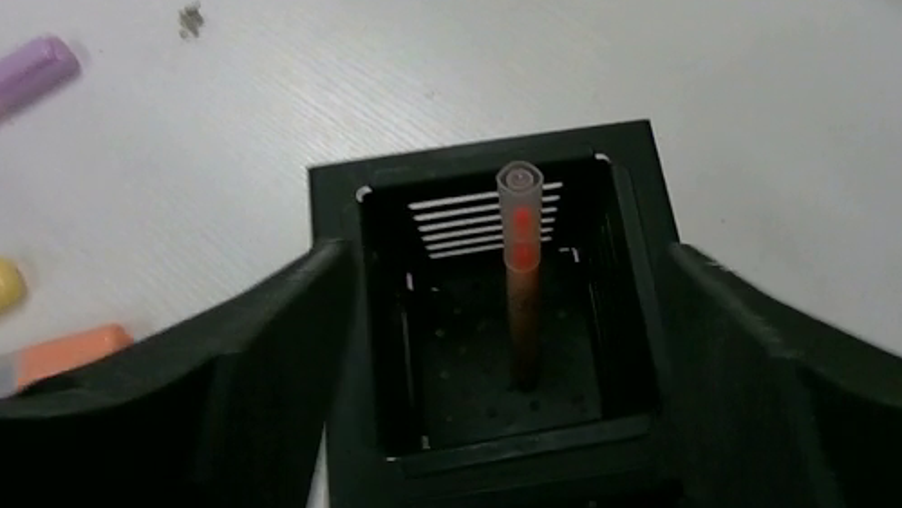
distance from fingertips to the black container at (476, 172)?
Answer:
~0.067 m
